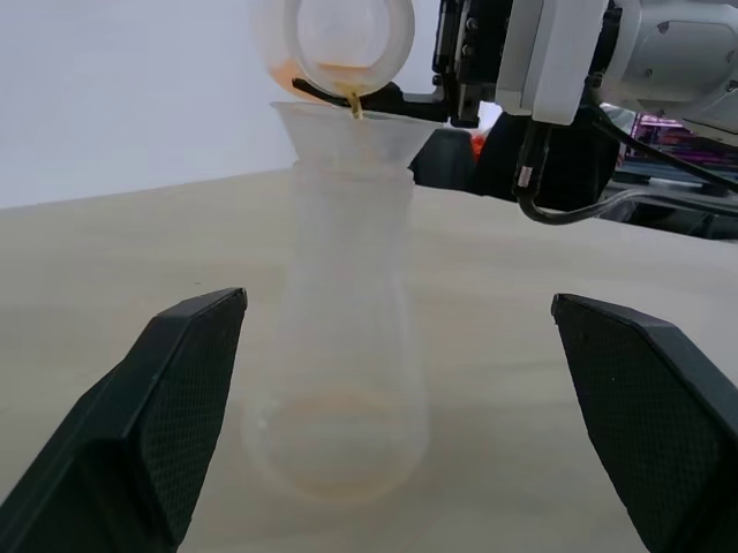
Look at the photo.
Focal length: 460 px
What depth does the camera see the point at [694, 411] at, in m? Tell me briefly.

Along the camera's viewing axis, the point at [694, 411] is 0.060 metres out.

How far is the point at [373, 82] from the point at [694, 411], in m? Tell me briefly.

The distance separating the point at [373, 82] and the point at [694, 411] is roughly 0.182 metres.

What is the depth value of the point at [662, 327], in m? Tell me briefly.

From the viewpoint of this photo, the point at [662, 327] is 0.074 metres away.

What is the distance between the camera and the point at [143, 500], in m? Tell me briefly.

Measured from the camera, the point at [143, 500] is 0.061 metres away.

